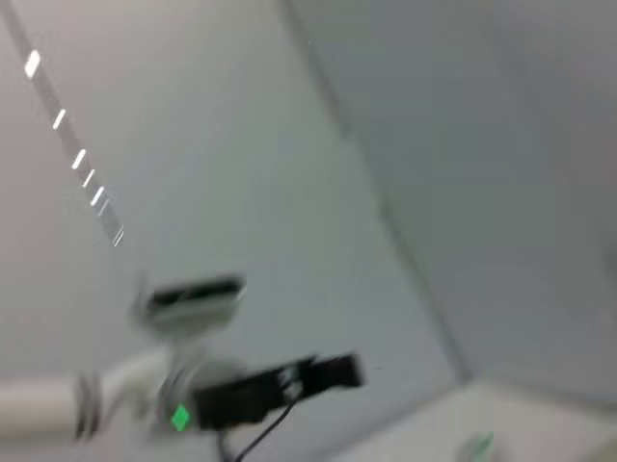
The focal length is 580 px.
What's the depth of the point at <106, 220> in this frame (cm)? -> I'd say 91.7 centimetres.
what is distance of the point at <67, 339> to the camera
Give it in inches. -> Maybe 34.6 inches.
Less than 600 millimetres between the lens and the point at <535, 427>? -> no
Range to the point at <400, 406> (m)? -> 1.017 metres from the camera.
